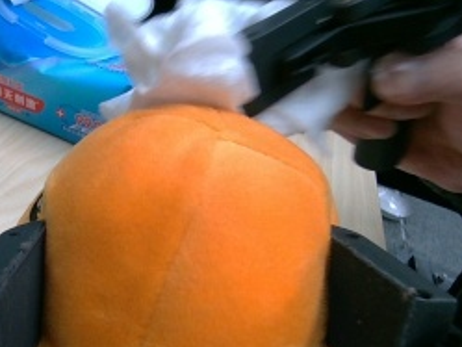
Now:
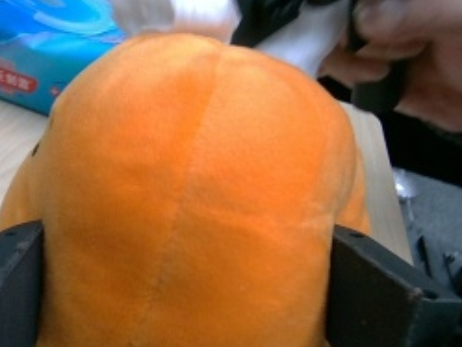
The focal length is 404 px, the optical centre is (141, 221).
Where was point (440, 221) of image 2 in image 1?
[431, 242]
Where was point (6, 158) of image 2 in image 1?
[11, 176]
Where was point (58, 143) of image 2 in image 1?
[68, 201]
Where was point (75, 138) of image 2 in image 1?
[83, 199]
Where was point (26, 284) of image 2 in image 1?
on the gripper
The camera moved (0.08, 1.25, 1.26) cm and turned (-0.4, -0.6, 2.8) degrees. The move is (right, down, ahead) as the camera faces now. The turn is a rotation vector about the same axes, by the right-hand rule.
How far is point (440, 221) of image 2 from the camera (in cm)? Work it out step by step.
Same point in image 1: (431, 242)
Lens distortion: small
Without the rotation = (431, 242) rotated by (0.4, 0.6, -2.8) degrees = (438, 225)
Disparity in y = 225 - 221 = 4 px, too small to triangulate
Depth ≈ 142.4 cm
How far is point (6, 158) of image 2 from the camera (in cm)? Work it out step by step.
Same point in image 1: (11, 176)
Lens distortion: small
Without the rotation = (11, 176) rotated by (0.4, 0.6, -2.8) degrees = (13, 180)
Disparity in y = 180 - 158 = 22 px
Pixels from centre = 180 - 221 = -41 px
Depth = (focal length × move down - pixels from centre × move ahead) / disparity = (404 × 1.25 - (-41) × 1.26) / 22 = (505 - (-51.66)) / 22 = 556.66 / 22 = 25.3 cm
